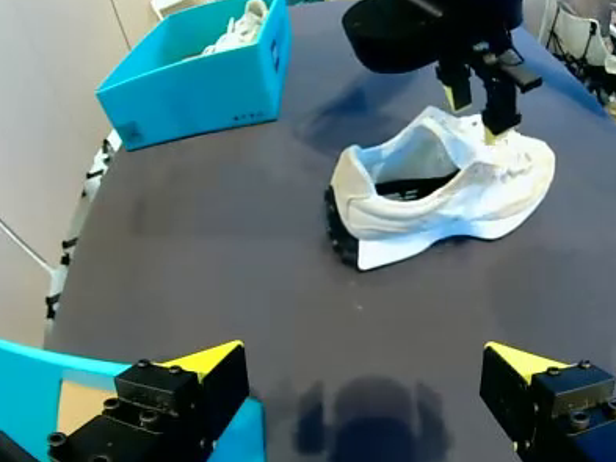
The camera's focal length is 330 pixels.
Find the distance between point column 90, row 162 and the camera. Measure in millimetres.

Maybe 1788 mm.

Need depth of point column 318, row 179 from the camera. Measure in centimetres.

Depth: 42.6 cm.

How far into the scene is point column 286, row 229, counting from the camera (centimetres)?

It's 39.0 cm away.

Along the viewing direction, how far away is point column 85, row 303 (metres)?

0.380 m.

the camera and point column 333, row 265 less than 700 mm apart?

Yes.

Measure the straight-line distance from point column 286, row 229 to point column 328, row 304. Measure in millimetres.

Somewhere around 108 mm.

